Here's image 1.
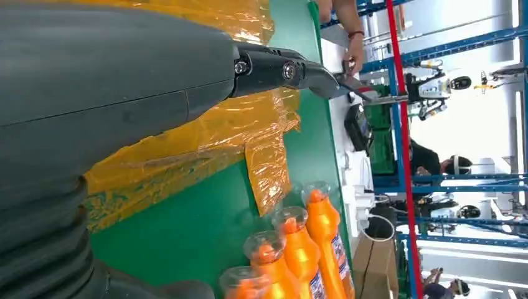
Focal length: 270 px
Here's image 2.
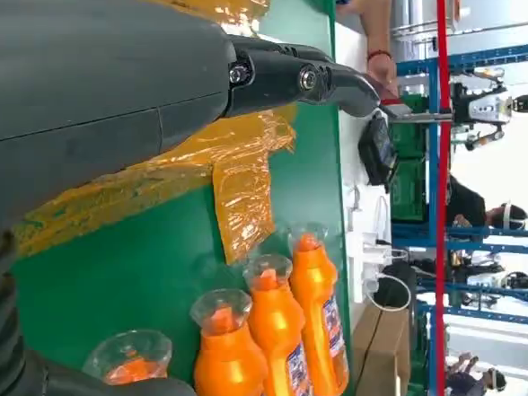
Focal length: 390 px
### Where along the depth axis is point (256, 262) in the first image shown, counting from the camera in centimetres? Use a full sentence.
Looking through the camera, point (256, 262) in the first image shown is about 38.4cm away.

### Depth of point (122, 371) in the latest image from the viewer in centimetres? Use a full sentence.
Point (122, 371) in the latest image appears at a camera distance of 30.5cm.

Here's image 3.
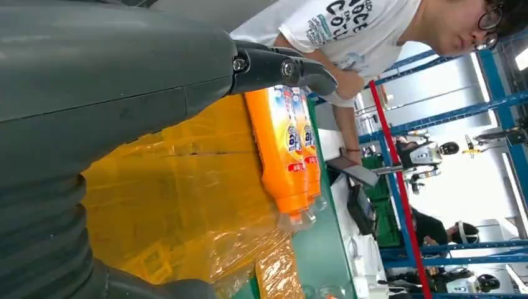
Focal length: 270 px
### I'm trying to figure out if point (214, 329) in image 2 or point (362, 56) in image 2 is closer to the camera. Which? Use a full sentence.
When point (214, 329) in image 2 and point (362, 56) in image 2 are compared by distance to the camera, the closer is point (214, 329) in image 2.

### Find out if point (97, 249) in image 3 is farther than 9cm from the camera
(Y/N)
Y

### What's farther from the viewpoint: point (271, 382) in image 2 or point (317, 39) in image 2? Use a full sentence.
Given point (271, 382) in image 2 and point (317, 39) in image 2, the farther one from the lens is point (317, 39) in image 2.

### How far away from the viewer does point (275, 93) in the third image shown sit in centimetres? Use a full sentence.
The distance between the camera and point (275, 93) in the third image shown comes out to 43.6cm.

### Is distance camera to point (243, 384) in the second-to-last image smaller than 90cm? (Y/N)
Y

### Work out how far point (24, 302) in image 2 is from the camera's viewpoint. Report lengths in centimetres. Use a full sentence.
From where the picture was taken, point (24, 302) in image 2 is about 27.0cm away.

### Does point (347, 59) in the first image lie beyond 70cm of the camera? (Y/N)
Y

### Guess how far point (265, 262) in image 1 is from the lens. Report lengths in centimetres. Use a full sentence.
The camera is separated from point (265, 262) in image 1 by 38.1cm.

